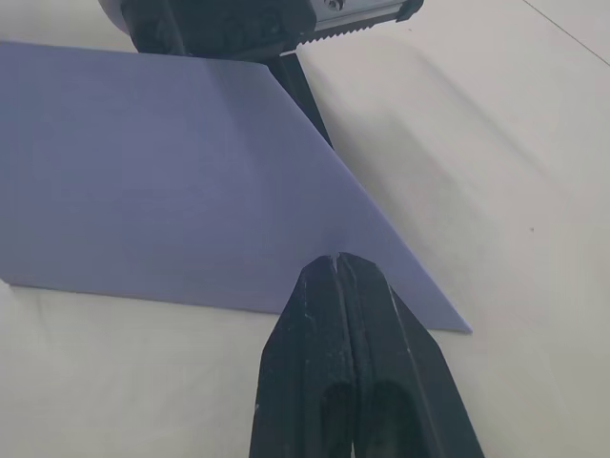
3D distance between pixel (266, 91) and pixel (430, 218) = 4 inches
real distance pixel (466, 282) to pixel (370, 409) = 4 inches
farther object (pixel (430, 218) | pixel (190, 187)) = pixel (430, 218)
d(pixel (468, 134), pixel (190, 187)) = 6 inches
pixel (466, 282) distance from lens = 5 inches
